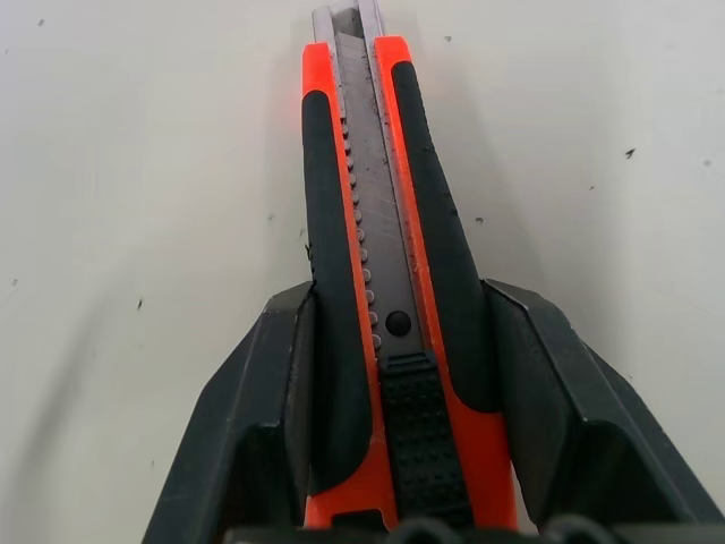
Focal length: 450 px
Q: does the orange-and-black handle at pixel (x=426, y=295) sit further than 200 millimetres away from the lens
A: no
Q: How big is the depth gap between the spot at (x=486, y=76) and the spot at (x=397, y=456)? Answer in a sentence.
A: Along the depth axis, the spot at (x=486, y=76) lies beyond the spot at (x=397, y=456) by 43 millimetres.
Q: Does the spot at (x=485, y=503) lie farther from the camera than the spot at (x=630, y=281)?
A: no
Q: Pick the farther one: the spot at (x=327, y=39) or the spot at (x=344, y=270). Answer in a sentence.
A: Of the spot at (x=327, y=39) and the spot at (x=344, y=270), the one sitting further away is the spot at (x=327, y=39).
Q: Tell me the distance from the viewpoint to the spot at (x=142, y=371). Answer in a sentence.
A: The spot at (x=142, y=371) has a depth from the camera of 99 millimetres.
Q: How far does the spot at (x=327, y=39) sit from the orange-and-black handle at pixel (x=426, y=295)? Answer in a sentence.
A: A string stretched from the orange-and-black handle at pixel (x=426, y=295) to the spot at (x=327, y=39) would measure 81 millimetres.
